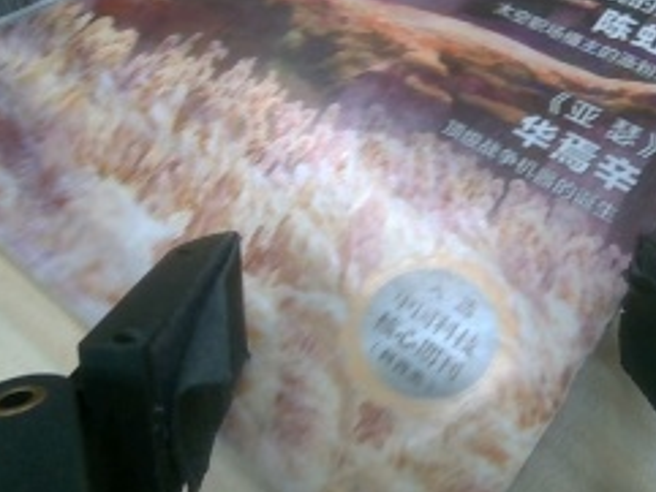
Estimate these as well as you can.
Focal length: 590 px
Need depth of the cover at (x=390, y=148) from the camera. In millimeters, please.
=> About 122 millimeters from the camera.
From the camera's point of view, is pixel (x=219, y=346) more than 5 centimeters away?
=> yes
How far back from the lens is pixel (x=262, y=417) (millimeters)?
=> Approximately 112 millimeters.
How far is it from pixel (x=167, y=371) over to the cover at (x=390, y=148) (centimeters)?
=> That's roughly 7.1 centimeters.
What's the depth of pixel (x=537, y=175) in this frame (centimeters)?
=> 11.4 centimeters or so.
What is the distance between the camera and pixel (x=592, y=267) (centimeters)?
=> Its depth is about 10.2 centimeters.
